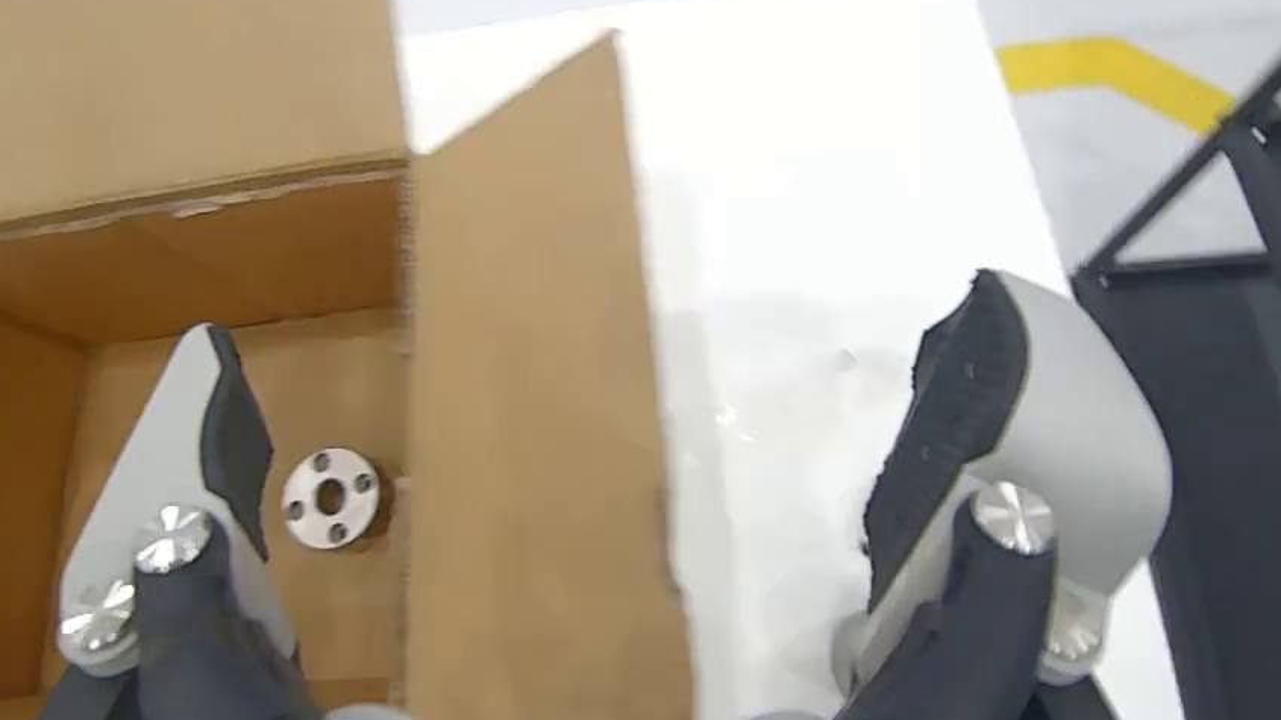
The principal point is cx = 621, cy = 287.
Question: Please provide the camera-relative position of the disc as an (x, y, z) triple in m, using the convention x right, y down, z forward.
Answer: [-0.151, 0.123, 0.416]

